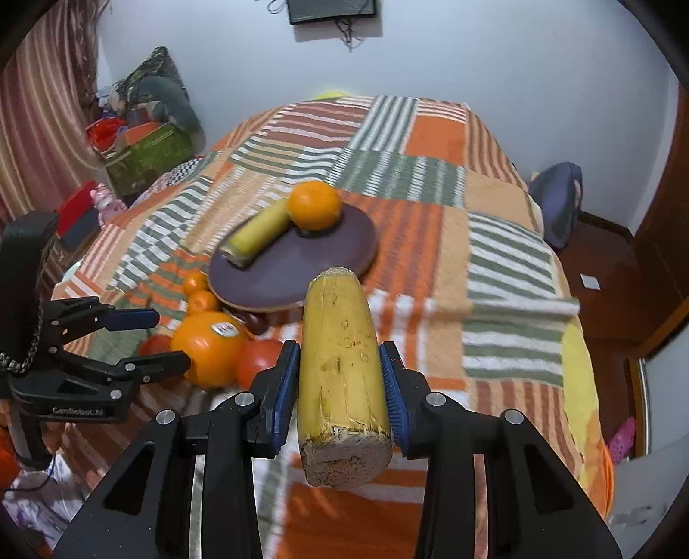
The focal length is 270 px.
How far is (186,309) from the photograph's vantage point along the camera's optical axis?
0.258 m

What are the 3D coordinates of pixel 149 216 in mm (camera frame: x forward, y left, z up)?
(378, 335, 123)

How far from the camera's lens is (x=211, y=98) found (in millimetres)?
1141

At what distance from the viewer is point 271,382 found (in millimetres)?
87

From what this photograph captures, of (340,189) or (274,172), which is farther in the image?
(274,172)

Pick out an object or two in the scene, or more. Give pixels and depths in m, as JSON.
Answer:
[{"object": "blue bag", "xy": [556, 202], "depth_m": 0.885}, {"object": "dark purple plate", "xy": [336, 245], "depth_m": 0.295}]

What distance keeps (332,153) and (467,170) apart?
24.0 cm

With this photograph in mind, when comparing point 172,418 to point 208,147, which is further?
point 208,147

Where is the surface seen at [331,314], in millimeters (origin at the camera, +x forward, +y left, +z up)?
(109, 2, -12)

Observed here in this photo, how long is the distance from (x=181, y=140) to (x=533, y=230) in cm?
178.9

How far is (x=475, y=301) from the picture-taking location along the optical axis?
8.06 inches

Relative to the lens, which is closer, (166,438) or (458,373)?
(166,438)

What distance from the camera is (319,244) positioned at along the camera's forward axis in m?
0.304

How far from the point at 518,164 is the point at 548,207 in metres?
0.322

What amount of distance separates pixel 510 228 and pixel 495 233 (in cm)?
4.0

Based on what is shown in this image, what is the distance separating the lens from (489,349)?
0.201 meters

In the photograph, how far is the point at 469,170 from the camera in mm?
389

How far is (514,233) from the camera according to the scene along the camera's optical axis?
0.950 feet
